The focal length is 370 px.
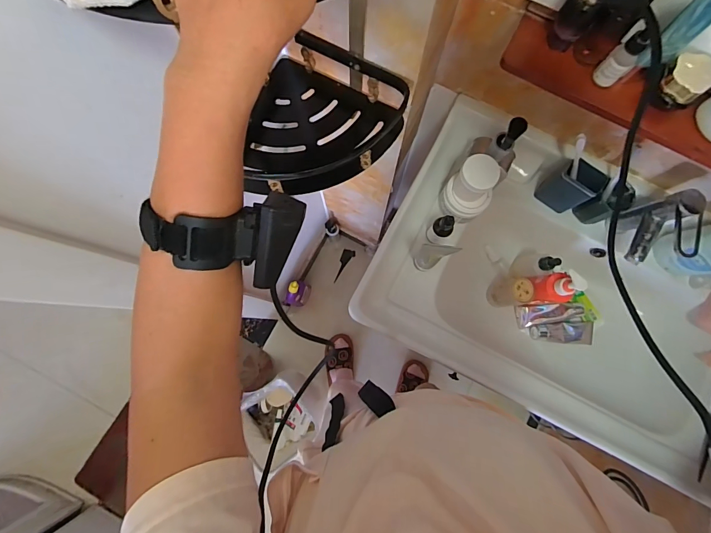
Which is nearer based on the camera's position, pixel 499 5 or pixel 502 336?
pixel 499 5

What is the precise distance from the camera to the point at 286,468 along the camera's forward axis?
301 millimetres

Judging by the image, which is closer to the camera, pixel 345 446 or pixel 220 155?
pixel 220 155

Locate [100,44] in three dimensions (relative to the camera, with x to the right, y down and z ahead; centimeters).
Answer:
(-20.7, -18.0, 30.1)

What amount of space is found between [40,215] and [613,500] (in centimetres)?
49.4

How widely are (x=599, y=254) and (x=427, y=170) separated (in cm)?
40.5

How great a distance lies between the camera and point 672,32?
0.395m

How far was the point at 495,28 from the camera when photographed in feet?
1.749

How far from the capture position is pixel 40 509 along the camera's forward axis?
1121mm

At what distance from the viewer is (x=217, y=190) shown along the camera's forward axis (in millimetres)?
231

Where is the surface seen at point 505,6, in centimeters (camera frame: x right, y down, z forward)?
(20.6, -35.6, 49.7)

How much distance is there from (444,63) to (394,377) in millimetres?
1116

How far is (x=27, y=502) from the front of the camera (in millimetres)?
1098

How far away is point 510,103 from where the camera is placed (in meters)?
0.659

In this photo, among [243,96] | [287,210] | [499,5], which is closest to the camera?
[243,96]

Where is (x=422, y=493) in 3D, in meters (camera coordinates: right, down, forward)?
(0.047, 0.158, 0.255)

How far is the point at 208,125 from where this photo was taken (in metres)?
0.209

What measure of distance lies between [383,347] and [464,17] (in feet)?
3.766

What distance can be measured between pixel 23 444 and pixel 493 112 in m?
1.991

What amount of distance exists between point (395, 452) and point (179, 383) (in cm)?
17.5

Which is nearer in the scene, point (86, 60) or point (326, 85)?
point (86, 60)

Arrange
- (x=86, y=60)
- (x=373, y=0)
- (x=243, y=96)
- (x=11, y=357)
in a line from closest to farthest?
(x=243, y=96)
(x=86, y=60)
(x=373, y=0)
(x=11, y=357)

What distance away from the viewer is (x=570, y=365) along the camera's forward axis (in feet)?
2.484
